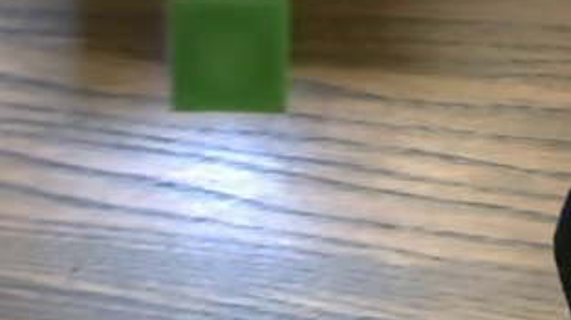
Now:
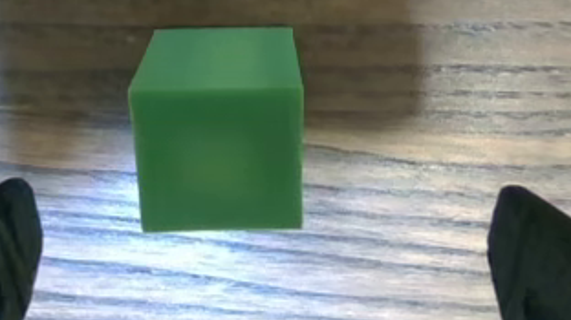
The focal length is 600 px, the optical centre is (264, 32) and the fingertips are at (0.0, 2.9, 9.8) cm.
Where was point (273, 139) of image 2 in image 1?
[265, 40]
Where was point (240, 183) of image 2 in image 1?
[240, 73]
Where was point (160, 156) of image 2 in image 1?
[189, 50]
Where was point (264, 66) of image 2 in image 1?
out of view
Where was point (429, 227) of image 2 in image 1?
[399, 156]
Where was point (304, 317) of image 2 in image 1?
[296, 234]
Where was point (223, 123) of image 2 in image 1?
[232, 25]
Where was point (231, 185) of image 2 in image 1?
[234, 75]
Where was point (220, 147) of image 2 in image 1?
[230, 44]
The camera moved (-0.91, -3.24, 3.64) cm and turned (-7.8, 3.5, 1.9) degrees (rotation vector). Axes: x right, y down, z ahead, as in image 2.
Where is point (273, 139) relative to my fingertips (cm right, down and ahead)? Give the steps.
In image 1: (265, 40)
Lens distortion: small
Without the rotation = (265, 40) rotated by (7.8, -3.5, -1.9) degrees = (227, -42)
Shift in y = -42 − 139 = -181 px
Pixels from centre = -42 − 32 = -74 px
Depth = (focal length × move down − pixels from centre × move ahead) ÷ shift = (600 × (-3.24) − (-74) × 3.64) ÷ (-181) = (-1944 − (-269.36)) ÷ (-181) = -1674.64 ÷ (-181) = 9.3 cm
Right of the camera = (x − centre x) × depth ÷ focal length = (273 − 264) × 9.3 ÷ 600 = 0.1 cm
Down from the camera = (y − centre y) × depth ÷ focal length = (139 − 32) × 9.3 ÷ 600 = 1.7 cm
From the fingertips = (right, down, depth) − fingertips = (0.1, 1.7, 9.3) − (0.0, 2.9, 9.8) = (0.1, -1.2, -0.5) cm
Would the fingertips close on that exact spot? maybe
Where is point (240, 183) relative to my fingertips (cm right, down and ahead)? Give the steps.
In image 1: (240, 73)
Lens distortion: small
Without the rotation = (240, 73) rotated by (7.8, -3.5, -1.9) degrees = (203, -7)
Shift in y = -7 − 183 = -190 px
Pixels from centre = -7 − 32 = -39 px
Depth = (focal length × move down − pixels from centre × move ahead) ÷ shift = (600 × (-3.24) − (-39) × 3.64) ÷ (-190) = (-1944 − (-141.96)) ÷ (-190) = -1802.04 ÷ (-190) = 9.5 cm
Right of the camera = (x − centre x) × depth ÷ focal length = (240 − 264) × 9.5 ÷ 600 = -0.4 cm
Down from the camera = (y − centre y) × depth ÷ focal length = (183 − 32) × 9.5 ÷ 600 = 2.4 cm
From the fingertips = (right, down, depth) − fingertips = (-0.4, 2.4, 9.5) − (0.0, 2.9, 9.8) = (-0.4, -0.5, -0.3) cm
Would the fingertips close on that exact spot? yes
